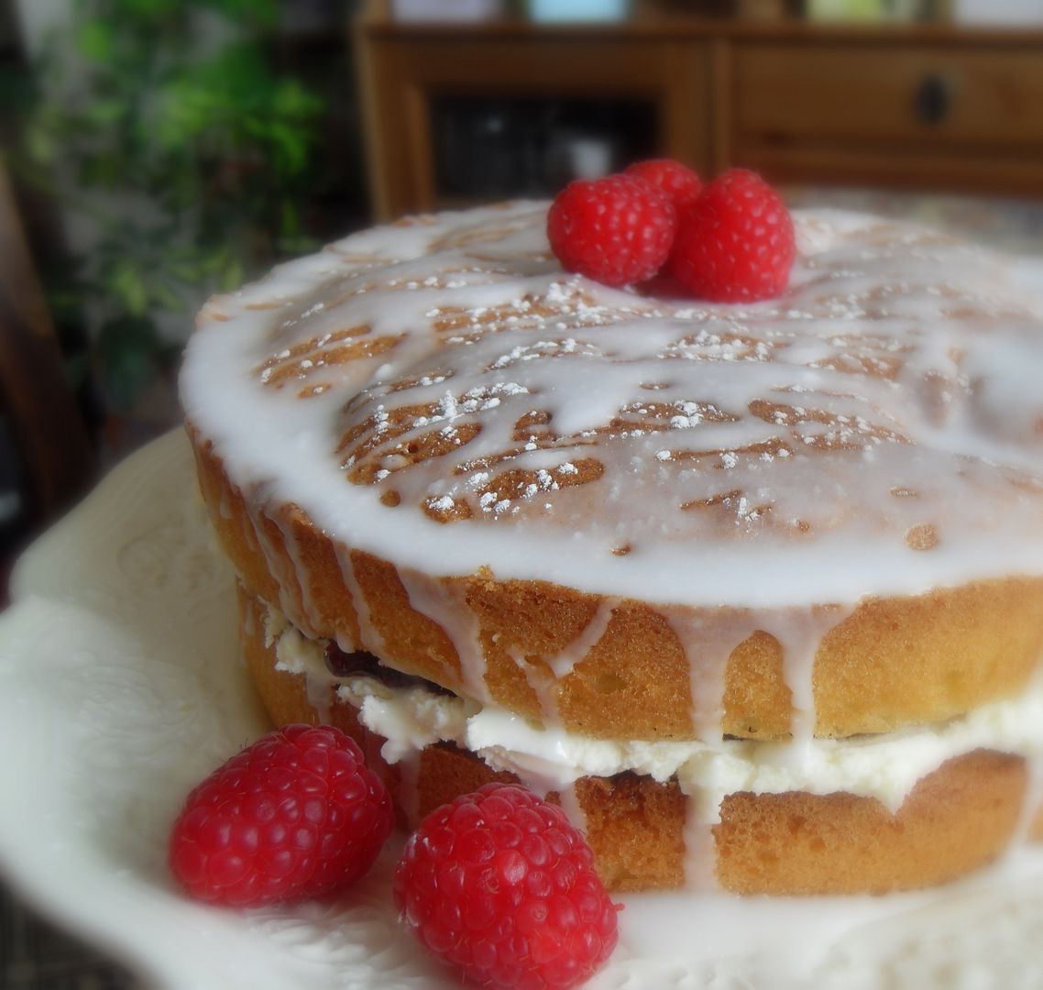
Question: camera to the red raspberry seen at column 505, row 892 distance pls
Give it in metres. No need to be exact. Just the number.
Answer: 0.20

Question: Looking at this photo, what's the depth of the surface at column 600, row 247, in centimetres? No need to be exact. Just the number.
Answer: 27

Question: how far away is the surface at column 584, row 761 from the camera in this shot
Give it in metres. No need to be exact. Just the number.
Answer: 0.22

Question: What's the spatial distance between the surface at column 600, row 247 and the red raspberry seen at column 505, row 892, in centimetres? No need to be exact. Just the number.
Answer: 11

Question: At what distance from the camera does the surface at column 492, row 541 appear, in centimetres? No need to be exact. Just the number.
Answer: 22

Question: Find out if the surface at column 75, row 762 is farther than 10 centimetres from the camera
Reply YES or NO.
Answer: YES.

